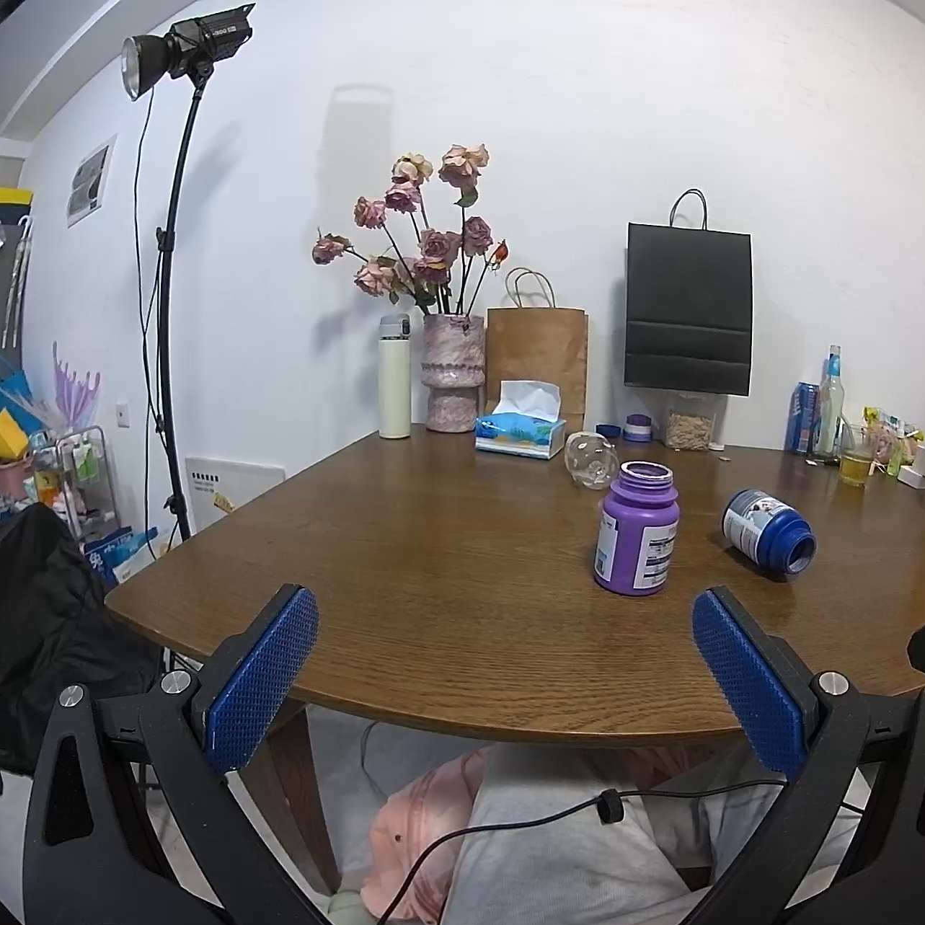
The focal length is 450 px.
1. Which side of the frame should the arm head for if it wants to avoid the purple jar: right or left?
left
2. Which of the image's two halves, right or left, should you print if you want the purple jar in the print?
right
